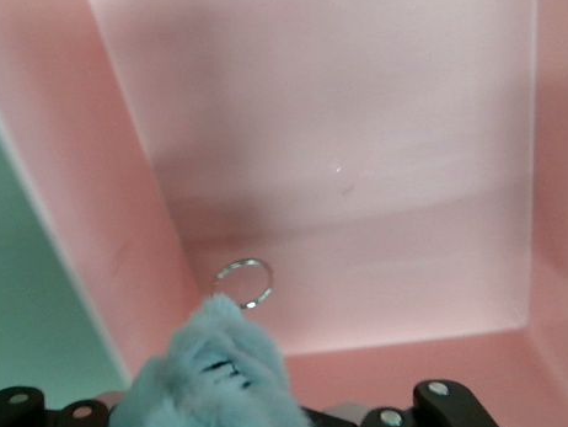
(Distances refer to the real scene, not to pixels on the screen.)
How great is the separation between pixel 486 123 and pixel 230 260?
0.174 m

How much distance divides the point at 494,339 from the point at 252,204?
19.1 cm

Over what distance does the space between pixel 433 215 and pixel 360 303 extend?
8.0 centimetres

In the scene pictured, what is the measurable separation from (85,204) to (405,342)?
241mm

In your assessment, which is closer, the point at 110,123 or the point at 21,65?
the point at 21,65

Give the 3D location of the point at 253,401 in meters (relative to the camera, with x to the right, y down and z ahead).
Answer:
(-0.008, 0.046, 0.119)

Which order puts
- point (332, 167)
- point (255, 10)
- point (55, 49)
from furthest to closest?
point (332, 167), point (255, 10), point (55, 49)

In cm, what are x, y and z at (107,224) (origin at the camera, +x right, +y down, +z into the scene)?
(-8.9, 0.6, 23.4)

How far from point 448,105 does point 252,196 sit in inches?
4.78

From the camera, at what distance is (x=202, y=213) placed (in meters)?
0.299

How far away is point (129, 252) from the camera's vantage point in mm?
251

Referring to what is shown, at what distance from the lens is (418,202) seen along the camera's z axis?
11.38 inches

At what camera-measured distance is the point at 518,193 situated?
0.930 feet

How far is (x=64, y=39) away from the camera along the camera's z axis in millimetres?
213

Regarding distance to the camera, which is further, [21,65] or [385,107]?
[385,107]

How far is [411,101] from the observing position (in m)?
0.257

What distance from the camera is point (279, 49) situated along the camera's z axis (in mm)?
245

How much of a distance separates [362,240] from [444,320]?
89mm

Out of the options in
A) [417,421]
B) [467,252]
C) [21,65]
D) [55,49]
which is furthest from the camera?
[467,252]

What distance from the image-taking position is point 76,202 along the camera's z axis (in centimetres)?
21.1

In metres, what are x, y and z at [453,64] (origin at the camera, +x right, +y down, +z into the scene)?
(0.086, -0.077, 0.246)

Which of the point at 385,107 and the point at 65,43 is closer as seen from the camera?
the point at 65,43

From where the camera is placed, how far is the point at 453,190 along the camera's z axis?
0.284m
